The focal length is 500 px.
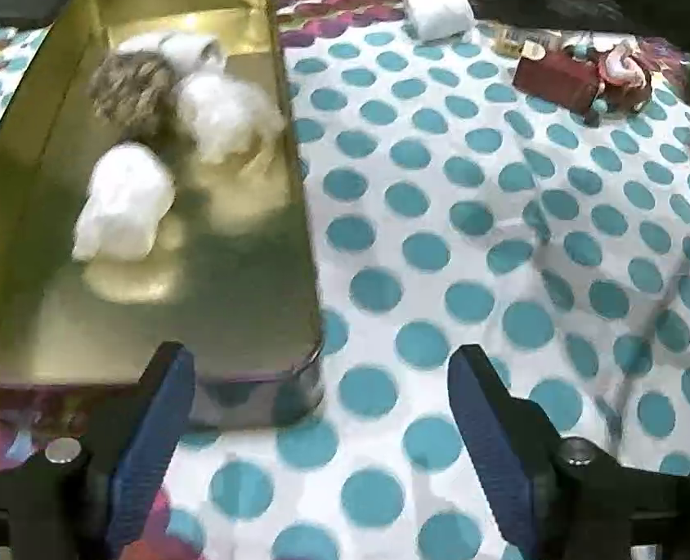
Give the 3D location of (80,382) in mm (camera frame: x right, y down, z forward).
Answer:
(-85, 35, 145)

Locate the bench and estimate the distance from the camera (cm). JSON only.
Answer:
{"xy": [492, 240], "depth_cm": 25.8}

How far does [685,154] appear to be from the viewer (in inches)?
12.33

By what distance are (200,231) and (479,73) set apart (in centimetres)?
24.0

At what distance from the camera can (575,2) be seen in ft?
0.317

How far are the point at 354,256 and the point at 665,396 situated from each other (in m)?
0.177

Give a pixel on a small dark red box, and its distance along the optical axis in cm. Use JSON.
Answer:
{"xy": [557, 77], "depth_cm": 31.5}

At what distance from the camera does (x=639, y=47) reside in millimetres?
402

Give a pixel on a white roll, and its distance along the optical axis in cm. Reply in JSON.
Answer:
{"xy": [436, 11], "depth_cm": 33.9}

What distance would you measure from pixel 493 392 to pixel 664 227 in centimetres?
25.0

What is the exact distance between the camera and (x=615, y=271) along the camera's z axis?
251 mm

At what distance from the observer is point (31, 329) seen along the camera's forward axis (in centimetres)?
20.6

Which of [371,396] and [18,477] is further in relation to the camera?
[371,396]

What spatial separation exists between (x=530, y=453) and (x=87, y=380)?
0.433 ft

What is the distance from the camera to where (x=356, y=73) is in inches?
13.25

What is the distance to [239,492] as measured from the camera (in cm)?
18.3

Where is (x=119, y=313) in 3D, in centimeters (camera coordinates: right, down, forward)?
(-10.4, 1.8, 21.7)

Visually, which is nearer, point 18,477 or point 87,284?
point 18,477

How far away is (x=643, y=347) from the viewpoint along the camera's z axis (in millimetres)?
225

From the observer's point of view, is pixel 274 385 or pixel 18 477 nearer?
pixel 18 477

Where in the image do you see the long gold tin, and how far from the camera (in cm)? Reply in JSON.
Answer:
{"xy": [132, 306], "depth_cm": 22.0}
